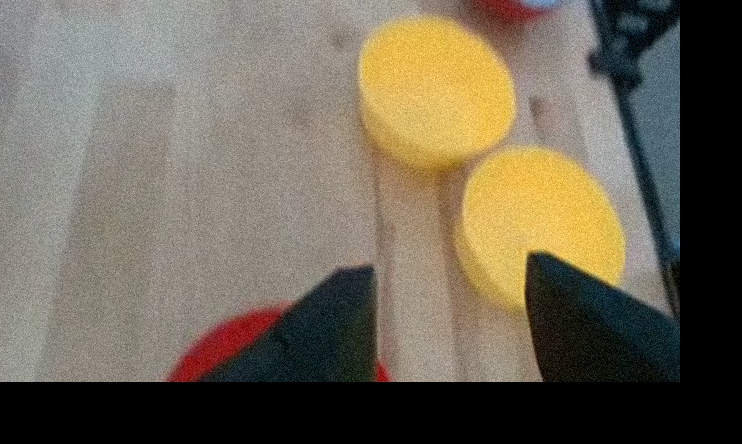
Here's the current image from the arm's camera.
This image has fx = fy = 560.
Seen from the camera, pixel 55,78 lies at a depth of 0.38 m.
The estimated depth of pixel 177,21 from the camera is 0.42 m.
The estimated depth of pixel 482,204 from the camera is 0.39 m.
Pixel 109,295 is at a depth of 0.33 m.
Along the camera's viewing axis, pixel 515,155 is 0.38 m out.
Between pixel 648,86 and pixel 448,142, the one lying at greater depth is pixel 648,86.
